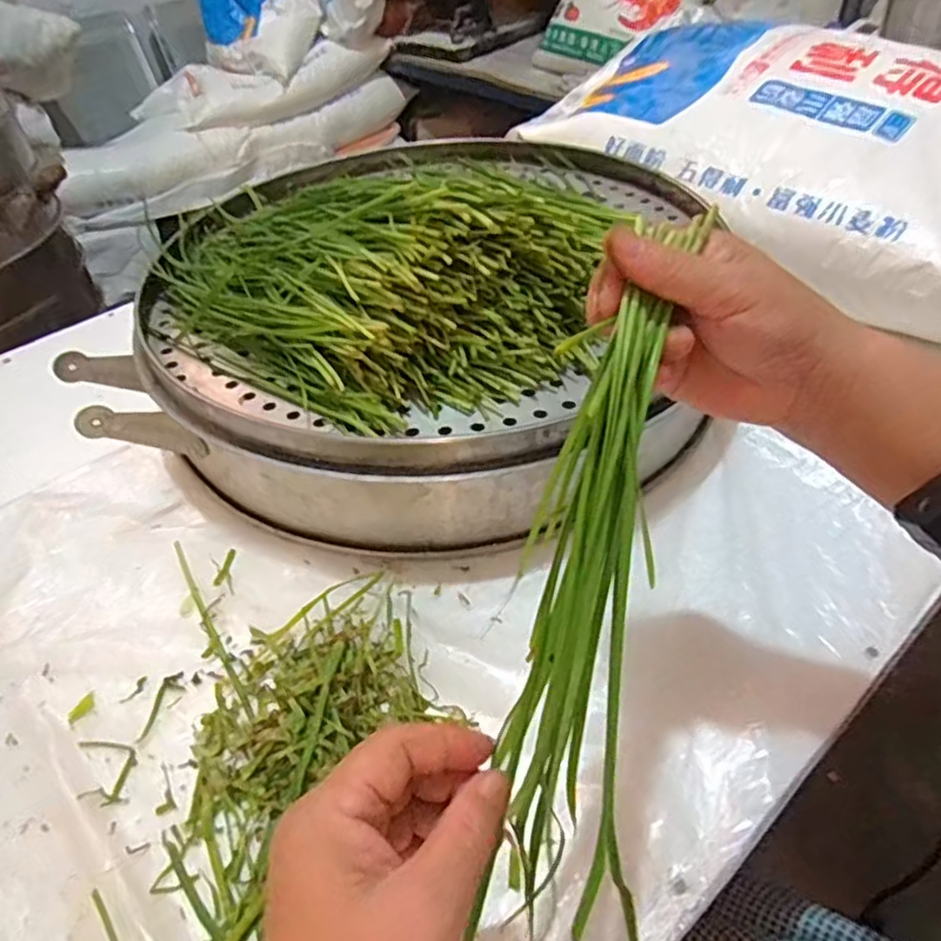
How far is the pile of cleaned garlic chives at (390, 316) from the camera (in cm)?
57.2
